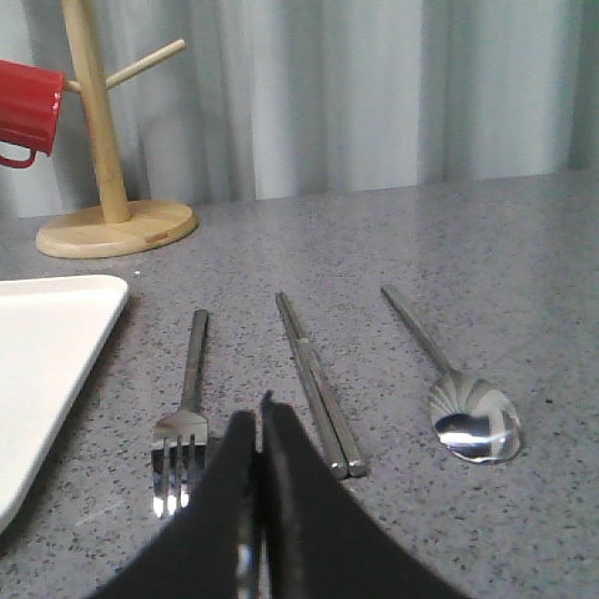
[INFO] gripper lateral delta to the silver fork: left 3.4 cm
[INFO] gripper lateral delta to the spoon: right 9.1 cm
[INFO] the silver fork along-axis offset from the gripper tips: 11.9 cm
